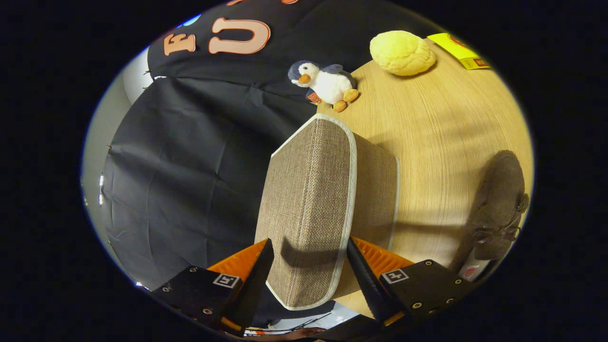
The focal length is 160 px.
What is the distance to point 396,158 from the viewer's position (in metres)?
0.26

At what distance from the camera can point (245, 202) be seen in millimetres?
758

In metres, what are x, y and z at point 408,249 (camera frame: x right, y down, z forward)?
(0.163, 0.134, 0.190)

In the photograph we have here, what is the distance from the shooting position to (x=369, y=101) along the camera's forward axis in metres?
0.36

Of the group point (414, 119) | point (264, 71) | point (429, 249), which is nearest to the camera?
point (429, 249)

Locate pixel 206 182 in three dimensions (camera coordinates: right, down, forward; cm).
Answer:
(-52.8, 3.1, 68.4)

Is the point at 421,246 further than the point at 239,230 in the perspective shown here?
No

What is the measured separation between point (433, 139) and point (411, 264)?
0.760 feet

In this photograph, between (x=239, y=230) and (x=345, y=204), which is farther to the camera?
(x=239, y=230)

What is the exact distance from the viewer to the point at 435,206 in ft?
0.57

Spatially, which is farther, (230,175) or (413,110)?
(230,175)

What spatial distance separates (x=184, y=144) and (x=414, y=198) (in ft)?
3.27

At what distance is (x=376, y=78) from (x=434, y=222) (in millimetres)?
444

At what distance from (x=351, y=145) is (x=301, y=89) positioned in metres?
0.85

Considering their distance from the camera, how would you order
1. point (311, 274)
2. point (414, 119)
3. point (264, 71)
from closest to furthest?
point (311, 274) < point (414, 119) < point (264, 71)

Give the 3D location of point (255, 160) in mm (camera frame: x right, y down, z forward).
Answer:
(-286, -103, 809)

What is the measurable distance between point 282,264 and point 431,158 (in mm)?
280

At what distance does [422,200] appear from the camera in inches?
7.76

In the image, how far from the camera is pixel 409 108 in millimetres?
243

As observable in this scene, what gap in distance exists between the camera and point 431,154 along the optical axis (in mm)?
197

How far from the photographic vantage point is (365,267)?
0.291 feet

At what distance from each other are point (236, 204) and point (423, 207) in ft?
2.57

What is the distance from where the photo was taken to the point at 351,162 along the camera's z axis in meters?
0.17
